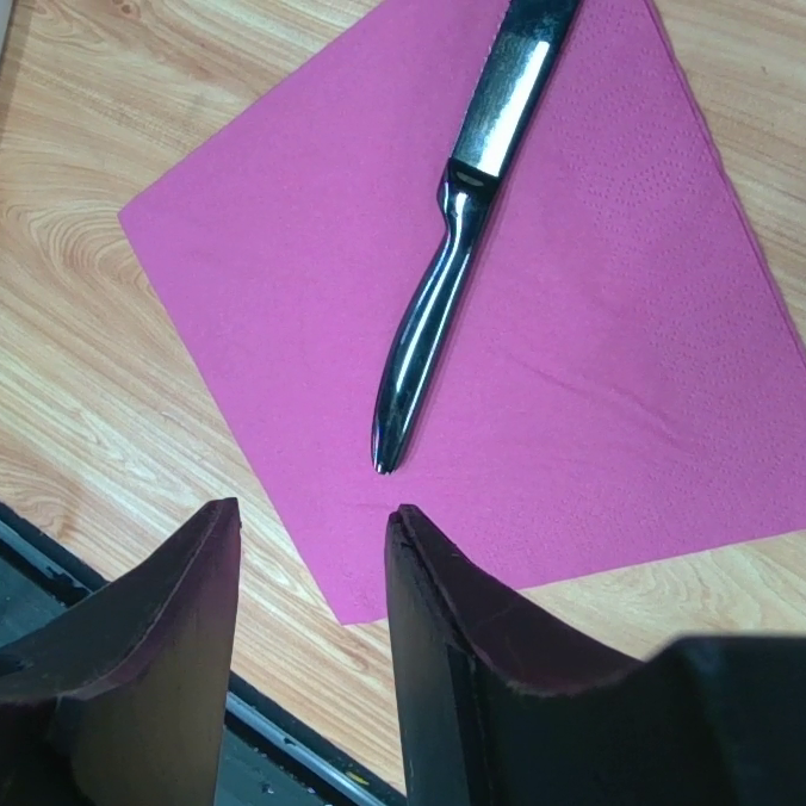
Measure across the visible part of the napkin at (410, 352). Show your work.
Real size ≈ 19.9 cm
Edge pixels: (232, 430), (741, 208)
Size in pixels = √((741 - 232)² + (430 - 208)²) = 555 px
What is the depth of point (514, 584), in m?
0.290
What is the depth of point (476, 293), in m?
0.256
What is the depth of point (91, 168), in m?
0.315
